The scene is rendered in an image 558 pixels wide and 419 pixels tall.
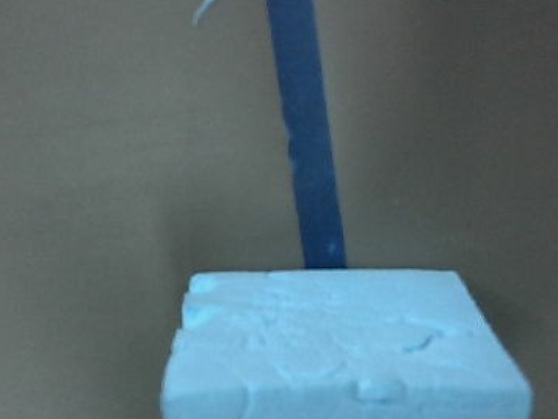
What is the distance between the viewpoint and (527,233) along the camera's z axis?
0.557ft

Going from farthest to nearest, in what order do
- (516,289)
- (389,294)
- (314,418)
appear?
(516,289), (389,294), (314,418)

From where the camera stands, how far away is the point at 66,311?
17.5 centimetres

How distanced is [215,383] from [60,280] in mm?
69

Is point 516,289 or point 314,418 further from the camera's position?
point 516,289

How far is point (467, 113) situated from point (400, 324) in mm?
53

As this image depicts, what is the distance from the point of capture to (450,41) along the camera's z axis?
159mm

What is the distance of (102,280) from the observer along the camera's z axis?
173 mm

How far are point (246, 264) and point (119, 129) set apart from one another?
0.140ft

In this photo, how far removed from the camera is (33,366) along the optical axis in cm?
17.9

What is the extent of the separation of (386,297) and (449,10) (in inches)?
2.47

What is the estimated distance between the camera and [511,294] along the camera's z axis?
0.570 feet

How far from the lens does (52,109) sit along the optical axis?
0.16 metres

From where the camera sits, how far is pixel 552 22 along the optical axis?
15.8 centimetres

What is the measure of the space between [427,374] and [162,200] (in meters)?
0.08

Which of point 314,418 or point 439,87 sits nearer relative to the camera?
point 314,418

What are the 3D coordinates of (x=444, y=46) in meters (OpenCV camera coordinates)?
(0.036, -0.035, 0.160)

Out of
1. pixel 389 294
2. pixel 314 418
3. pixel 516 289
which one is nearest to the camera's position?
pixel 314 418

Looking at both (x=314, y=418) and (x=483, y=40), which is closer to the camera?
(x=314, y=418)

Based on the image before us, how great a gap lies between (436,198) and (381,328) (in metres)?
0.04

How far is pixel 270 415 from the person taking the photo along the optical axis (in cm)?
12.0

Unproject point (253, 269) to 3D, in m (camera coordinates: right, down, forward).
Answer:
(-0.006, 0.014, 0.172)

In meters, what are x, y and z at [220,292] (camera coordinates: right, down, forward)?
(-0.012, 0.018, 0.152)
